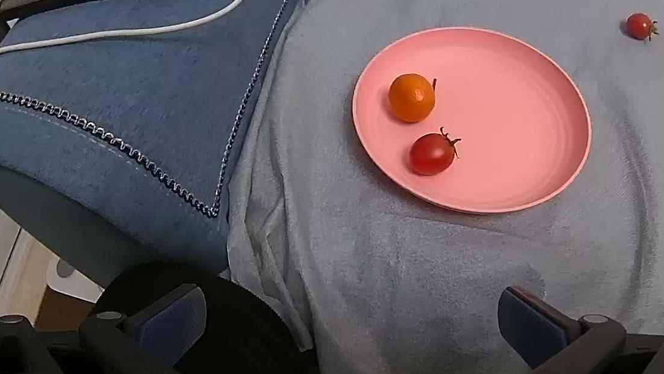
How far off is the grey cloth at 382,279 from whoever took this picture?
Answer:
about 0.308m
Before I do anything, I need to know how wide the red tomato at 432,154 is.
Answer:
about 0.032m
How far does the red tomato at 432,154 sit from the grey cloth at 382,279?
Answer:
about 0.100m
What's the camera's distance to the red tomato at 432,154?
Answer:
about 0.333m
